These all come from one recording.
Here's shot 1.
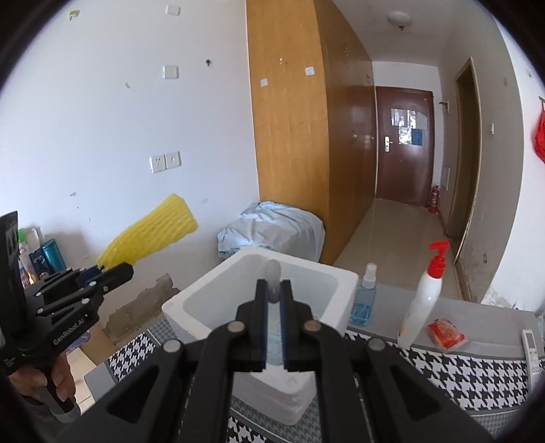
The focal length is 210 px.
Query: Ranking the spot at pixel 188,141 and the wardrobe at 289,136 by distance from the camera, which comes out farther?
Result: the wardrobe at 289,136
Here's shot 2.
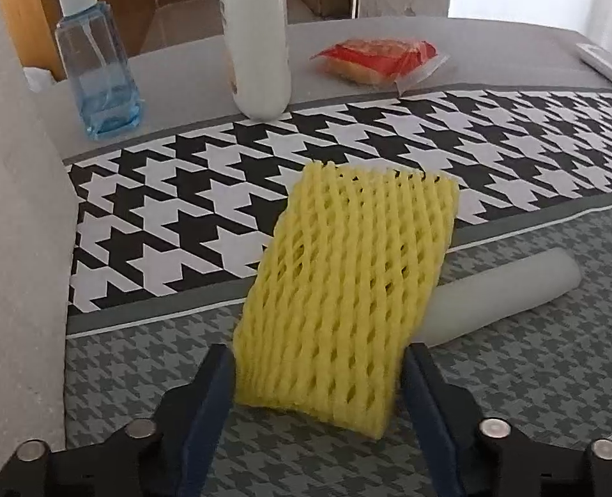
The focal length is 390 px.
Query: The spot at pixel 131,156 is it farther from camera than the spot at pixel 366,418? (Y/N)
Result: Y
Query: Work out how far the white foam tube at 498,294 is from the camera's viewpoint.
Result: around 13.7 cm
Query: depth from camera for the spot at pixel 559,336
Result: around 13.2 cm
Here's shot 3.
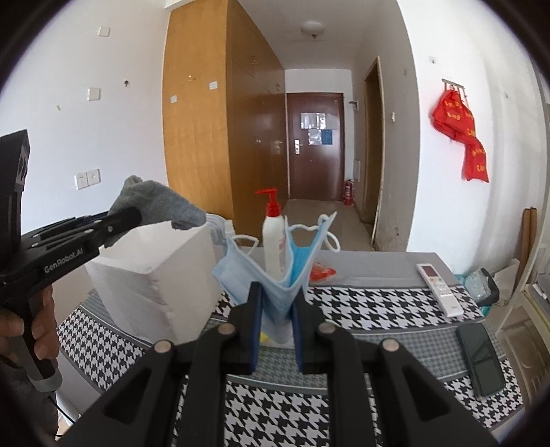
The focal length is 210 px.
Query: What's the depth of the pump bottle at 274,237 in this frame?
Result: around 39.8 cm
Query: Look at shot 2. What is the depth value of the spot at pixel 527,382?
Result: around 12.2 cm
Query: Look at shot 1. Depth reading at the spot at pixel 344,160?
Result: around 150.6 cm
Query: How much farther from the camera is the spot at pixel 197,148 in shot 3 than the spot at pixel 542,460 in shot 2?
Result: 131.6 cm
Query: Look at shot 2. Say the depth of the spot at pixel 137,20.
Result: around 208.7 cm
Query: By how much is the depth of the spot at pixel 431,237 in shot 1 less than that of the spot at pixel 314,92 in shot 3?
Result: 106.4 cm
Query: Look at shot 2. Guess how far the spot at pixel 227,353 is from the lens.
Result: around 10.9 cm
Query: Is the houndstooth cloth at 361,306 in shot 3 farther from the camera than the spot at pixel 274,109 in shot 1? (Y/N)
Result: N
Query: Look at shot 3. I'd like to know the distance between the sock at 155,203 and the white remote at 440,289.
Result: around 50.8 cm
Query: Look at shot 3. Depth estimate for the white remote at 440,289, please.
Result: around 33.3 cm
